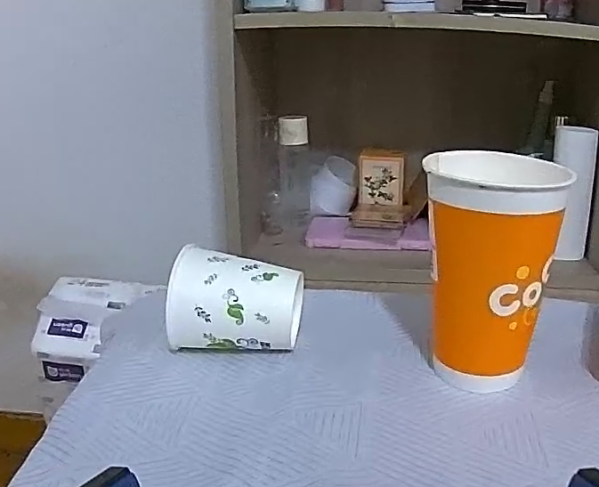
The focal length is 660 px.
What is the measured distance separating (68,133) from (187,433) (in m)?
0.978

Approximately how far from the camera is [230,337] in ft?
1.424

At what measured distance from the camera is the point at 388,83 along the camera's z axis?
104.2 centimetres

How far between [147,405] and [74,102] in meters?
0.938

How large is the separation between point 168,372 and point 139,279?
0.890 metres

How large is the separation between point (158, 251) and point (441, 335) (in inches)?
36.53

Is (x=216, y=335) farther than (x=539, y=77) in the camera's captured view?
No

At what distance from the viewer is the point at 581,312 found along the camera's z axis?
50.8 cm

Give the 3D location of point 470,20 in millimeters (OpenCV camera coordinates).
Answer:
(197, -269, 740)

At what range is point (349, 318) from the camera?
0.502 metres

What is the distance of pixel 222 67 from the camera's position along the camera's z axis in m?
0.790

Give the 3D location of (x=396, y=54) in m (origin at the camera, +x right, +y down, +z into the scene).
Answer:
(0.150, -0.304, 1.025)

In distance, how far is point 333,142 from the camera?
42.41 inches

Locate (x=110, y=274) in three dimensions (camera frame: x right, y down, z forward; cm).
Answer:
(-37.7, 5.6, 129.2)

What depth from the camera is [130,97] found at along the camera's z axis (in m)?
1.173

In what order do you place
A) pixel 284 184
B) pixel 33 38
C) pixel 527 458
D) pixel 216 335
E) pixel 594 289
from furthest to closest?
pixel 33 38
pixel 284 184
pixel 594 289
pixel 216 335
pixel 527 458

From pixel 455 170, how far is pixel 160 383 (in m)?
0.233

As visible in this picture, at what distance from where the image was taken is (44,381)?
1028 millimetres

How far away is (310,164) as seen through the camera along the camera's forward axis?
98.1cm

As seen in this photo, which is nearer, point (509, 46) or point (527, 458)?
point (527, 458)

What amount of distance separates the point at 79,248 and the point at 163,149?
0.902 ft

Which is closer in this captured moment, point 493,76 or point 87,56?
point 493,76

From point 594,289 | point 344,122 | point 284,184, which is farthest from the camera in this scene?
point 344,122
